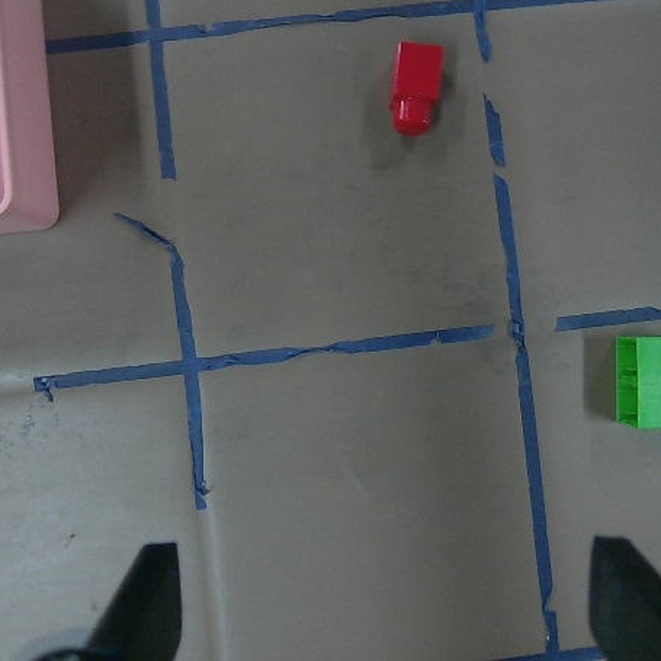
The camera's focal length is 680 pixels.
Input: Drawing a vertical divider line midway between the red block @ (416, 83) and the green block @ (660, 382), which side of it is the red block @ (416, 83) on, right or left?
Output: left
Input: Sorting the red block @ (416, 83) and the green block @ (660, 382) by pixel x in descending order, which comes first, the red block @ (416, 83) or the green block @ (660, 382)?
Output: the green block
